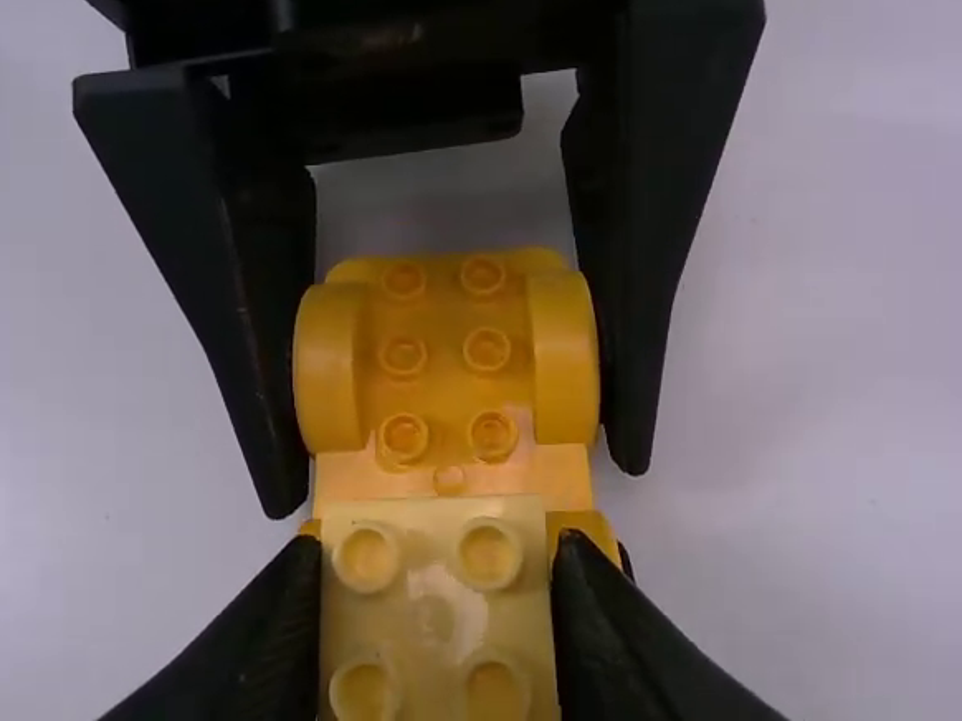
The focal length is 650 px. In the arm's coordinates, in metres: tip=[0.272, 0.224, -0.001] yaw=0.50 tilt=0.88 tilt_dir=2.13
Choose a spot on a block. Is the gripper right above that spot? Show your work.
Block: pixel (435, 630)
Going straight down, the gripper lands at: (439, 569)
Error right in the image ≈ 0.000 m
Error up in the image ≈ -0.008 m
Image right, in the arm's axes = (cos(yaw), sin(yaw)) = (cos(0.50), sin(0.50)) = (0.878, 0.479)
Image up, in the arm's axes = (-sin(yaw), cos(yaw)) = (-0.479, 0.878)
Move = error right × image right + error up × image up = 0.000 × (0.878, 0.479) + (-0.008) × (-0.479, 0.878) = (0.004, -0.007) m
Target = tip + move = (0.272, 0.224) + (0.004, -0.007) = (0.276, 0.217) m
Distance to move = √(0.004² + (-0.007)²) = 0.008 m
Lined up (within 0.02 m)? 0.008 < 0.02, so yes
